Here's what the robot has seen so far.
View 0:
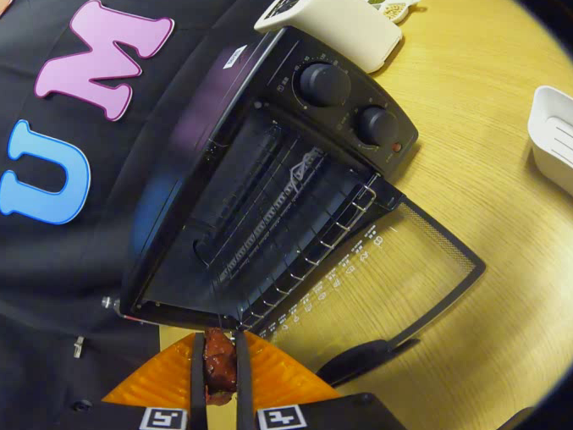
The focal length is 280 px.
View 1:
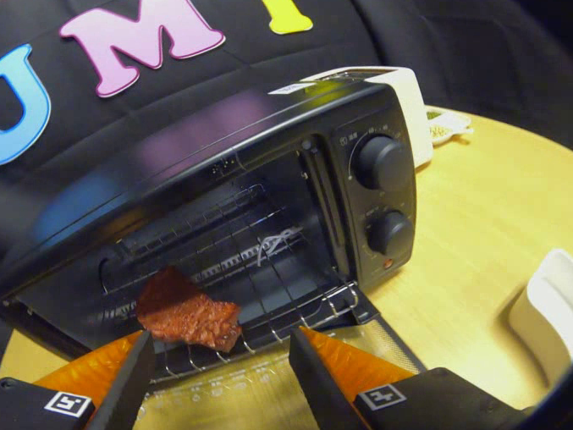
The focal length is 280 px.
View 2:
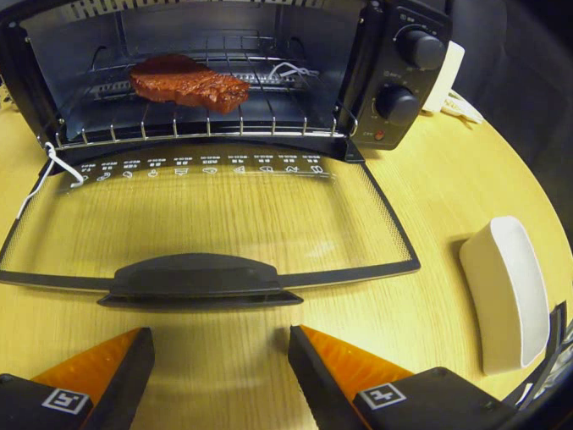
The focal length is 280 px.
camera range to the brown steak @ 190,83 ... 6.4 inches.
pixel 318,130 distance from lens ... 8.6 inches.
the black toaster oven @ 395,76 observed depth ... 7.2 inches.
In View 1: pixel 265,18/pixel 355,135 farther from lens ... Pixel 265,18.
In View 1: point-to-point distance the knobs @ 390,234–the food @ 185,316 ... 6.1 inches.
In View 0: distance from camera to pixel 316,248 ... 10.9 inches.
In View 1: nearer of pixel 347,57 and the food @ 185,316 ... The food @ 185,316.
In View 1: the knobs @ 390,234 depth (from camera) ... 7.3 inches.
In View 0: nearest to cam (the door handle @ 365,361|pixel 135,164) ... The door handle @ 365,361.
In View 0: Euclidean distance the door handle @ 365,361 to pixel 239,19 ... 34.6 inches.
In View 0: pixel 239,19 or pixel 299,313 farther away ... Pixel 239,19.
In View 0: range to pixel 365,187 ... 9.6 inches.
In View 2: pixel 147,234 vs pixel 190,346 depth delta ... 1.5 inches.
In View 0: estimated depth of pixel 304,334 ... 11.4 inches.
